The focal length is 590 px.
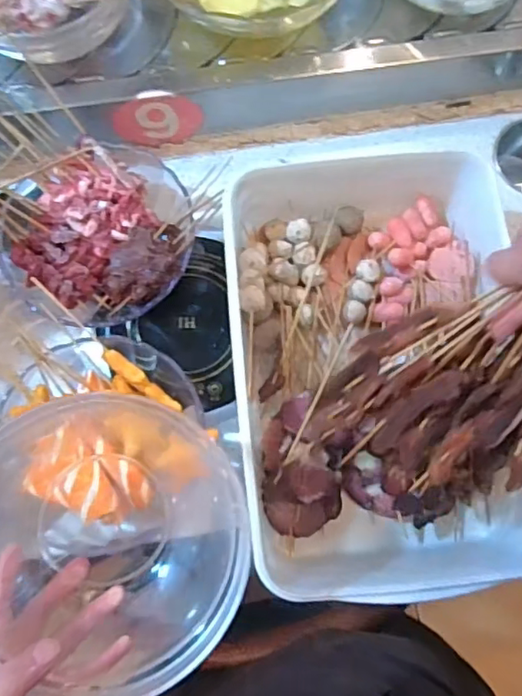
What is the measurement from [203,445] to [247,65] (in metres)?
0.408

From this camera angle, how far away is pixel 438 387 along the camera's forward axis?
1.379 ft

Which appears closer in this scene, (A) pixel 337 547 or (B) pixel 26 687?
(B) pixel 26 687

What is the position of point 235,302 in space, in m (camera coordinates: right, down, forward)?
(-0.023, -0.042, 0.531)

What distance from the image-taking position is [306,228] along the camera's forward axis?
60.5 cm

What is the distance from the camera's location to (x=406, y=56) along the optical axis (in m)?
0.621

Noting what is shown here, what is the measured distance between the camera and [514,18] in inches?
25.03

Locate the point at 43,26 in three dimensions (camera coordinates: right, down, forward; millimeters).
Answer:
(-206, -305, 541)

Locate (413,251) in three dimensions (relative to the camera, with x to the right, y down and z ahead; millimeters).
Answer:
(162, -104, 625)

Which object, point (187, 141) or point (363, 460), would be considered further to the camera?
point (187, 141)

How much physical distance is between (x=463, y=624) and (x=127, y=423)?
1.024m

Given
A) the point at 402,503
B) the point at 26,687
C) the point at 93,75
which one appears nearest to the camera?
the point at 26,687

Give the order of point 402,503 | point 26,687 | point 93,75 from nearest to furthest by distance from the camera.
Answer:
point 26,687 → point 402,503 → point 93,75

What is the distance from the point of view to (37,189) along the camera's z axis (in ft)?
1.959

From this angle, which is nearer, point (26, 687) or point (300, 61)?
point (26, 687)

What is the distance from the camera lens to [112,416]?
1.706ft

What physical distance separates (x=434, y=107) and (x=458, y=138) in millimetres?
47

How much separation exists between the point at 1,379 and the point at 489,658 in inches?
42.91

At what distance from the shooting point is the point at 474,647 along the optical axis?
1.224m

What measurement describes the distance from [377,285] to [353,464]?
0.181m

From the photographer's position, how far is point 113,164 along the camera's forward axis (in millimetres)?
596

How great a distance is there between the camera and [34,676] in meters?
0.377

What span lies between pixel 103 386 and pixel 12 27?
0.341 m
